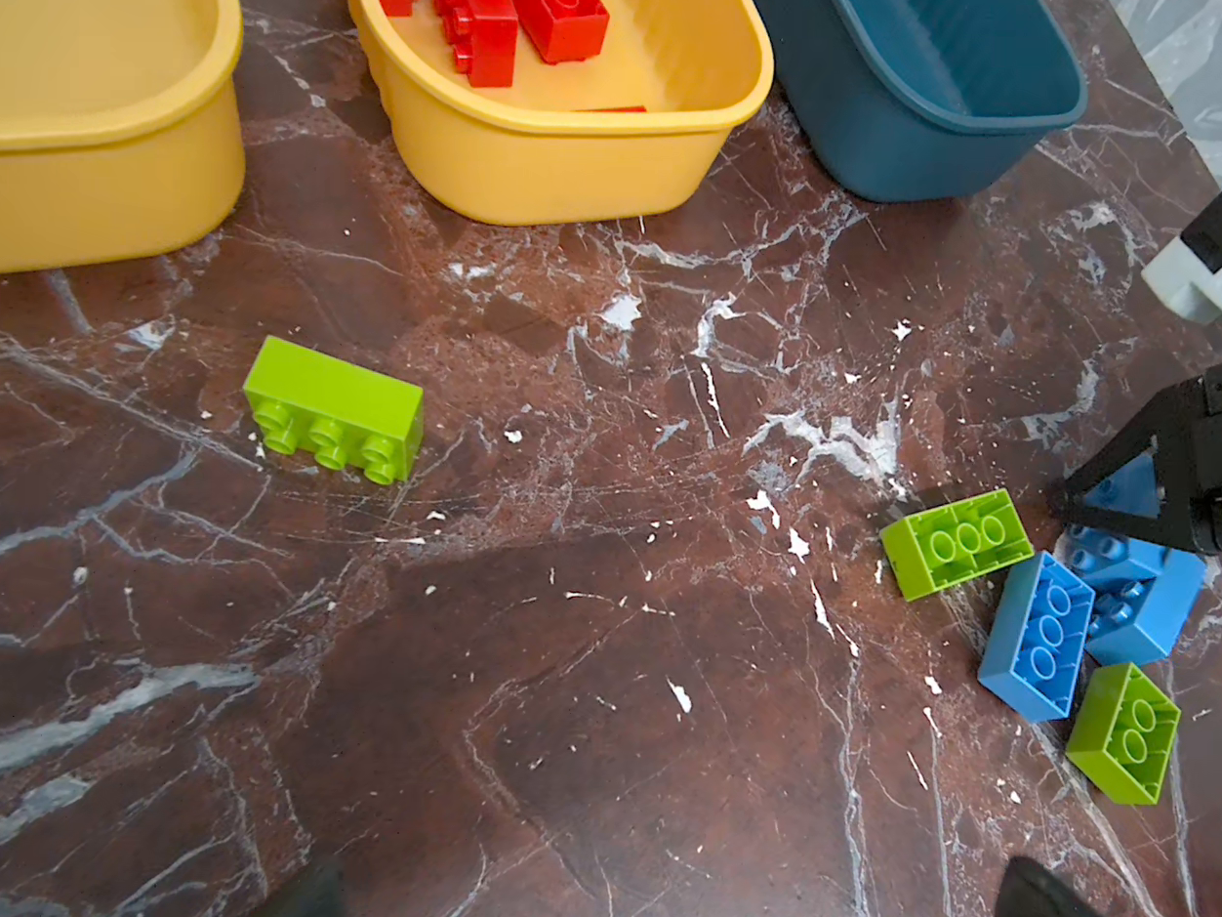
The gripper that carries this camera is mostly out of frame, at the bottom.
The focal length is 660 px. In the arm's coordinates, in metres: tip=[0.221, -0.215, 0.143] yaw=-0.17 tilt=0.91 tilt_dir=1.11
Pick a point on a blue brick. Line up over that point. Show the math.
Blue brick: pixel (1039, 628)
Spot straight below the gripper: (517, 859)
Error right in the image ≈ 0.215 m
Error up in the image ≈ 0.082 m
Image right, in the arm's axes = (cos(yaw), sin(yaw)) = (cos(-0.17), sin(-0.17)) = (0.986, -0.169)
Image up, in the arm's axes = (-sin(yaw), cos(yaw)) = (0.169, 0.986)
Move = error right × image right + error up × image up = 0.215 × (0.986, -0.169) + 0.082 × (0.169, 0.986) = (0.226, 0.045) m
Goal = tip + move = (0.221, -0.215) + (0.226, 0.045) = (0.447, -0.170) m
Length of the move = √(0.226² + 0.045²) = 0.230 m
Lined up before the move (within 0.02 m)? 0.230 ≥ 0.02, so no
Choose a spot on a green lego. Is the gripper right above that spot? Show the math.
Green lego: pixel (324, 403)
Spot straight below the gripper: (517, 859)
Error right in the image ≈ -0.075 m
Error up in the image ≈ 0.123 m
Image right, in the arm's axes = (cos(yaw), sin(yaw)) = (cos(-0.17), sin(-0.17)) = (0.986, -0.169)
Image up, in the arm's axes = (-sin(yaw), cos(yaw)) = (0.169, 0.986)
Move = error right × image right + error up × image up = -0.075 × (0.986, -0.169) + 0.123 × (0.169, 0.986) = (-0.053, 0.134) m
Goal = tip + move = (0.221, -0.215) + (-0.053, 0.134) = (0.168, -0.081) m
Length of the move = √((-0.053)² + 0.134²) = 0.144 m
Lined up (within 0.02 m)? 0.144 ≥ 0.02, so no
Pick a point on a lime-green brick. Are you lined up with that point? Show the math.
Lime-green brick: pixel (1124, 733)
Spot straight below the gripper: (517, 859)
Error right in the image ≈ 0.254 m
Error up in the image ≈ 0.041 m
Image right, in the arm's axes = (cos(yaw), sin(yaw)) = (cos(-0.17), sin(-0.17)) = (0.986, -0.169)
Image up, in the arm's axes = (-sin(yaw), cos(yaw)) = (0.169, 0.986)
Move = error right × image right + error up × image up = 0.254 × (0.986, -0.169) + 0.041 × (0.169, 0.986) = (0.257, -0.003) m
Goal = tip + move = (0.221, -0.215) + (0.257, -0.003) = (0.478, -0.218) m
Length of the move = √(0.257² + (-0.003)²) = 0.257 m
Lined up (within 0.02 m)? 0.257 ≥ 0.02, so no
